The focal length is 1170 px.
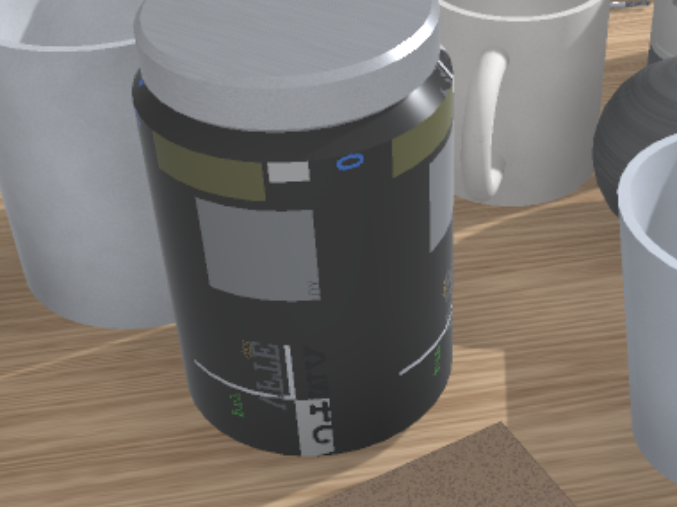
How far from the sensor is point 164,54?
0.279 m

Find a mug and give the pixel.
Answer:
(526, 63)

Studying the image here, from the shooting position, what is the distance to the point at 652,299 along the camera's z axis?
289 mm

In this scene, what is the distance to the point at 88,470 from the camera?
1.141 ft

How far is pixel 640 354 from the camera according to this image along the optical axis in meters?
0.310

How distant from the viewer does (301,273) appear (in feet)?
0.972

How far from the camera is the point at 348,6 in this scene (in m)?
0.293

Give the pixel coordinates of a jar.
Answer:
(301, 191)
